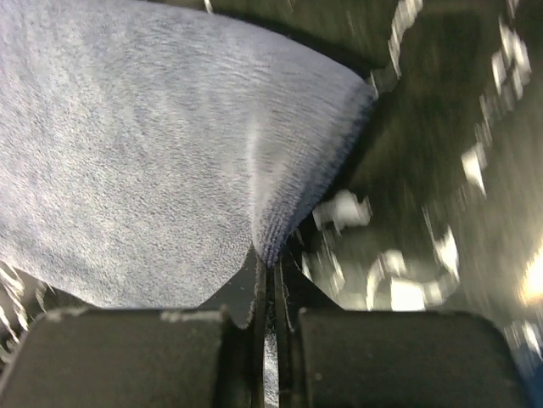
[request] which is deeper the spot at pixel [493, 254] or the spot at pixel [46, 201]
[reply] spot at pixel [46, 201]
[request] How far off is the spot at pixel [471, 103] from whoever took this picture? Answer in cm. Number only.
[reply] 10.4
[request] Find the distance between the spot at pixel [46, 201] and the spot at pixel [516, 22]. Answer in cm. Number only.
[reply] 23.2
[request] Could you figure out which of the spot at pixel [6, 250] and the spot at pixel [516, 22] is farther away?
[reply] spot at pixel [6, 250]
